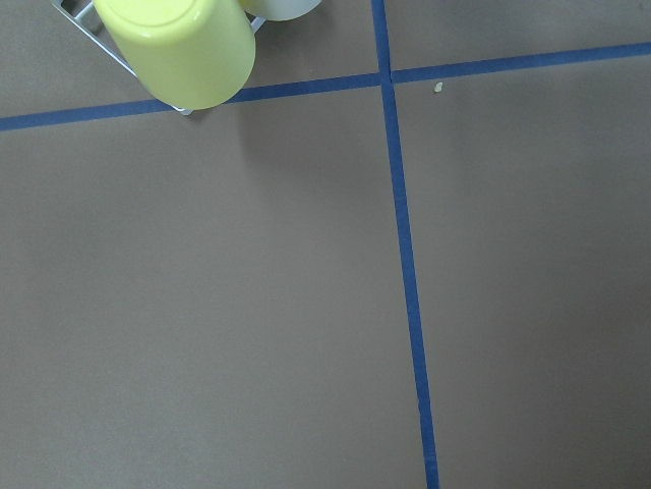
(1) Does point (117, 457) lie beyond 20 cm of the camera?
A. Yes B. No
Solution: A
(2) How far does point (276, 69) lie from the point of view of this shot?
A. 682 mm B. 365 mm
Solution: B
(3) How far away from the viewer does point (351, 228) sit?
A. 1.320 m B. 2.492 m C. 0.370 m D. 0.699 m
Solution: C
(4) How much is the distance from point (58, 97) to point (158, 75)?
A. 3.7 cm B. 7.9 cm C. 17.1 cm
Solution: C
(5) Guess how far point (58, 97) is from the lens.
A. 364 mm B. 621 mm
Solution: A
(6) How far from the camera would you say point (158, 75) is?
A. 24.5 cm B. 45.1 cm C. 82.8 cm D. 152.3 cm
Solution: A
